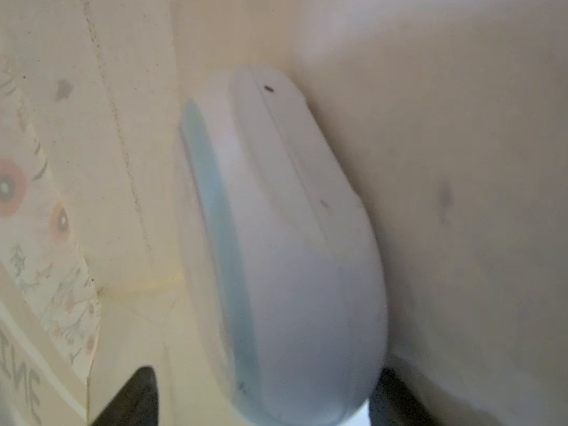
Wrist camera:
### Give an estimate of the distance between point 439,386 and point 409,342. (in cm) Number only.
1.1

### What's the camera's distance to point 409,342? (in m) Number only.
0.092

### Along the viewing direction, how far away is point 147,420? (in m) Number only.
0.091

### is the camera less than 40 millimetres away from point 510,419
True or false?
False

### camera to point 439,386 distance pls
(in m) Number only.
0.084

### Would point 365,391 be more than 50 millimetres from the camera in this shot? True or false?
True

